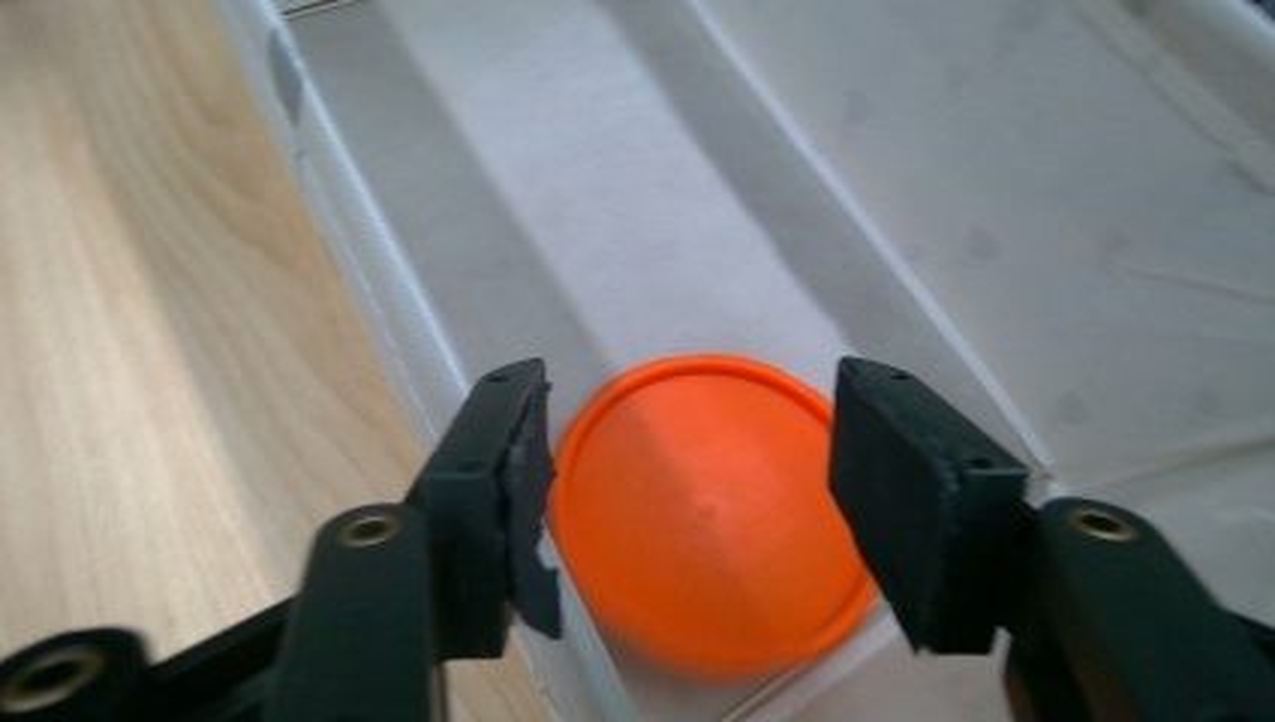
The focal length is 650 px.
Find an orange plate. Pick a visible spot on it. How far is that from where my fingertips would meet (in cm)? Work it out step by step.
Where the fingertips would meet: pixel (687, 411), depth: about 11.2 cm
Orange plate: pixel (738, 503), depth: about 28.6 cm
Ahead = object depth - fingertip depth = 28.6 - 11.2 = 17.4 cm
Right of the fingertips: about 3.6 cm
Down from the fingertips: about 5.3 cm
Total distance = sqrt(ahead^2 + right^2 + down^2) = sqrt(17.4^2 + 3.6^2 + 5.3^2) = 18.5 cm
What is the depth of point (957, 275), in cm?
34.8
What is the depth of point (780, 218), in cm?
38.0
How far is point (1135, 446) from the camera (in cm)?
29.9
